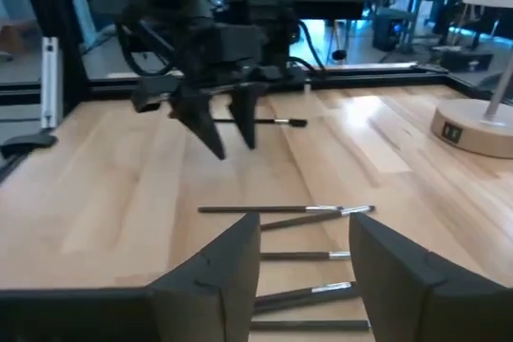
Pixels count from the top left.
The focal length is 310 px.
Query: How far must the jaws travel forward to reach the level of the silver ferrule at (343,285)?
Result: 4 inches ahead.
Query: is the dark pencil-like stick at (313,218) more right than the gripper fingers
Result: yes
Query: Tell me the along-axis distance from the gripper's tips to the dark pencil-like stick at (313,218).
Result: 7 inches in the pointing direction.
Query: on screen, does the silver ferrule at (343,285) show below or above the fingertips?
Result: In the image, the silver ferrule at (343,285) is below the fingertips.
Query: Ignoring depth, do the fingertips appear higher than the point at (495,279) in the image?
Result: Yes.
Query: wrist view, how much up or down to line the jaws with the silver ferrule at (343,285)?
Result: Offset is 4 inches down.
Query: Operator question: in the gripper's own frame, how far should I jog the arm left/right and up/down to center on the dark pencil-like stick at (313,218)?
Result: Move 1 inch right and 4 inches down.
